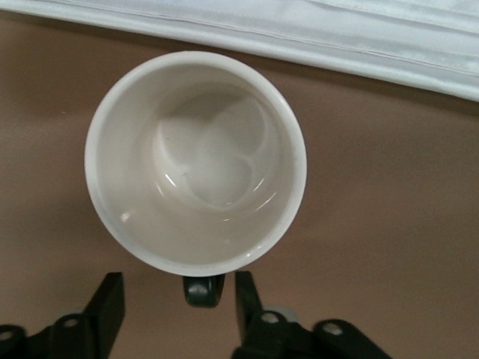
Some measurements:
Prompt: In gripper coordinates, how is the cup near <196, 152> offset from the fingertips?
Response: 0.8 cm to the right, 6.1 cm up, 4.4 cm forward

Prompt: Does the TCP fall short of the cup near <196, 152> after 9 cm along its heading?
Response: nope

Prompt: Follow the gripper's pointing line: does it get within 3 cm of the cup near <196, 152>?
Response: nope

